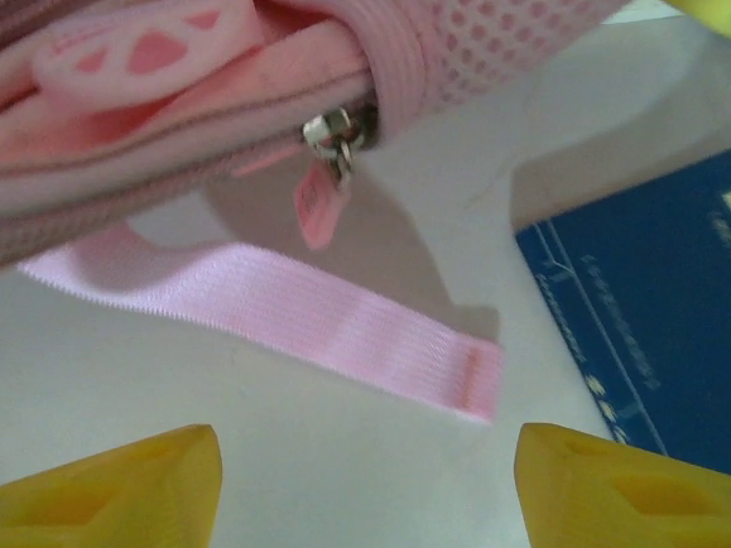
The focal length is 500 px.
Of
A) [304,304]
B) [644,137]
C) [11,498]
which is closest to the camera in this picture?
[11,498]

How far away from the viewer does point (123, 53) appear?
7.0 cm

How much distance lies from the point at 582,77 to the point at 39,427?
233 mm

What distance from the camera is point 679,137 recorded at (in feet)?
0.707

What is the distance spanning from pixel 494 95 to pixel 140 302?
0.151 m

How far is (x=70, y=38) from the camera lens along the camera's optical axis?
72 millimetres

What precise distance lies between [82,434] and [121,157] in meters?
0.095

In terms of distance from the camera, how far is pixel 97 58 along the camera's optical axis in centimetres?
7.0

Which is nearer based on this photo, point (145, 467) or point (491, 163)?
point (145, 467)

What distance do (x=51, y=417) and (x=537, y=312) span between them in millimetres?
152

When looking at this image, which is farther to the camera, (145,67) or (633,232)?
(633,232)

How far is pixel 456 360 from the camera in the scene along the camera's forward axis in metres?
0.162

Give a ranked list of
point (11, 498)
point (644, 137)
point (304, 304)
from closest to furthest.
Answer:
point (11, 498) < point (304, 304) < point (644, 137)

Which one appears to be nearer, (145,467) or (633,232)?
(145,467)

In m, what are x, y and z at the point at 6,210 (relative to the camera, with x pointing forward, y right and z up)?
(0.067, -0.049, 0.009)

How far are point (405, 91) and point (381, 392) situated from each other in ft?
0.324

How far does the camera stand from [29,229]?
7.0cm

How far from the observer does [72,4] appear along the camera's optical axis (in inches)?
3.17

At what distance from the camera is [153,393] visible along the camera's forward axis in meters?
0.138

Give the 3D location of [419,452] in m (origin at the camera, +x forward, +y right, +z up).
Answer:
(0.151, 0.016, -0.054)

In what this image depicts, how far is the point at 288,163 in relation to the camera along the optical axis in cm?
16.8

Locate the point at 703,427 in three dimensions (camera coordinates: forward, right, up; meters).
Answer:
(0.169, 0.115, -0.052)
